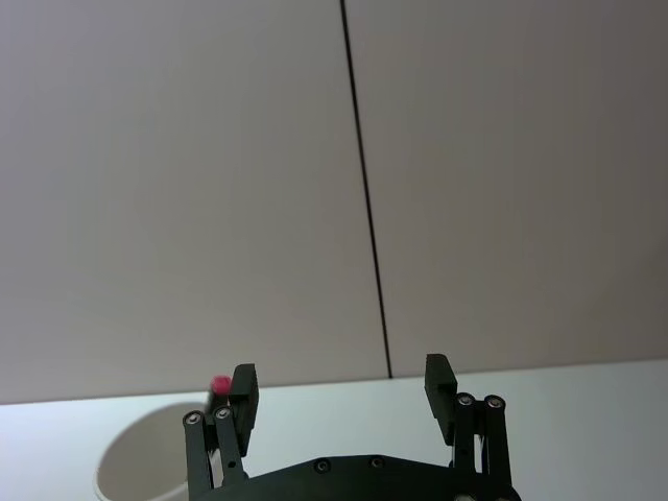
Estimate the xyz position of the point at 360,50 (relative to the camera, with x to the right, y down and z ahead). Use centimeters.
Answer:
(2.4, -16.7, 34.1)

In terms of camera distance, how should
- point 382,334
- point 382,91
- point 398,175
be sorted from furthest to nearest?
1. point 382,334
2. point 398,175
3. point 382,91

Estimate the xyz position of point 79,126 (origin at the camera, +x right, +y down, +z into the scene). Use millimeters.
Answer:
(-238, -117, 384)

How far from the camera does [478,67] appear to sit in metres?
0.339

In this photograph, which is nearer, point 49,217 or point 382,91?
point 382,91

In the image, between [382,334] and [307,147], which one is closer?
[307,147]

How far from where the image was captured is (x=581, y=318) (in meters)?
0.424

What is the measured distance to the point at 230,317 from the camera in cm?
45.8

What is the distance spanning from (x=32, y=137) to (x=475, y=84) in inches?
16.23

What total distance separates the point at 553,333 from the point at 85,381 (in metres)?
0.555

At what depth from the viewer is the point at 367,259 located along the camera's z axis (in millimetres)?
416

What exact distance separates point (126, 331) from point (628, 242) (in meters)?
0.538

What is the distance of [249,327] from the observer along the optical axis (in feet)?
1.511

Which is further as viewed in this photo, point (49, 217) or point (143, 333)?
point (143, 333)

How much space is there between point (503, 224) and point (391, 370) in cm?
20.3

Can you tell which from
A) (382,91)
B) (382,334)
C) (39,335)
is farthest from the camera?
(39,335)

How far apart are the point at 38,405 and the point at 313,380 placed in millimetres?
358

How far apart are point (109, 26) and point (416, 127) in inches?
10.97

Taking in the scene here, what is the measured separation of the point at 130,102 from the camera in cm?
37.2

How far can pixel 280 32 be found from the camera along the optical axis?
1.117ft

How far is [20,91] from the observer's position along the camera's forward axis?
374 millimetres

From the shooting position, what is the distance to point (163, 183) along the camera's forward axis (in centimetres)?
40.1

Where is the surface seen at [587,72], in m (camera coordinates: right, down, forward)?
(0.209, -0.146, 0.333)
